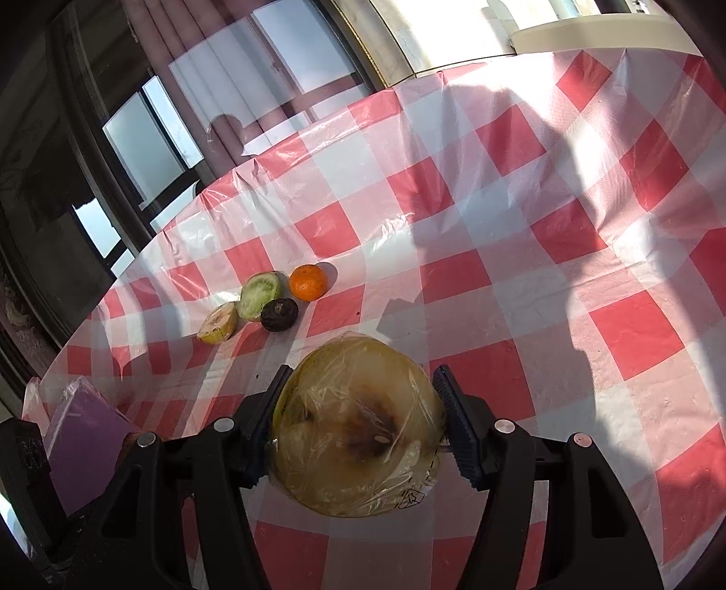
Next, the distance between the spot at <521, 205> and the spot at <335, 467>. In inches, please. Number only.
10.1
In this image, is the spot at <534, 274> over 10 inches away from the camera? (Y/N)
N
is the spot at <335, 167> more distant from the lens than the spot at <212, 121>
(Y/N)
N
